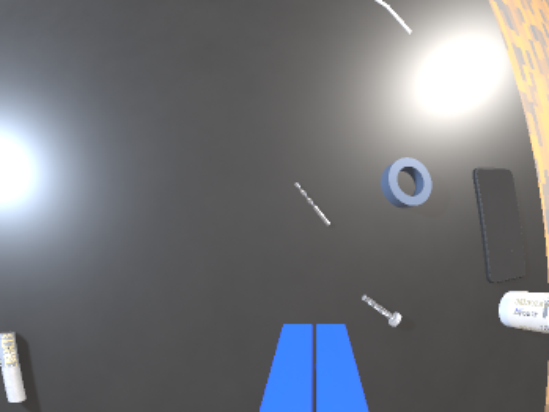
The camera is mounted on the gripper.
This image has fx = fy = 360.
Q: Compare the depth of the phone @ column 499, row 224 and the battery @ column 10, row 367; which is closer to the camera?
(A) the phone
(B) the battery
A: B
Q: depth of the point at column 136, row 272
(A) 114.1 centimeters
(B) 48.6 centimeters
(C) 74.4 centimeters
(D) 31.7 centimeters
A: D
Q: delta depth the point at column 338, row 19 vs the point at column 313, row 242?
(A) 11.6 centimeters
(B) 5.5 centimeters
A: B
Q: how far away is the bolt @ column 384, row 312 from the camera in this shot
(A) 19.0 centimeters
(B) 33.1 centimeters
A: B
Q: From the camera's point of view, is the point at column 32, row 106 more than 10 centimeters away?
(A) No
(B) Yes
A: B
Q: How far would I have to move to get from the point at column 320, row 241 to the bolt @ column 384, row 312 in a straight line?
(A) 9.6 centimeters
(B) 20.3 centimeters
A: A
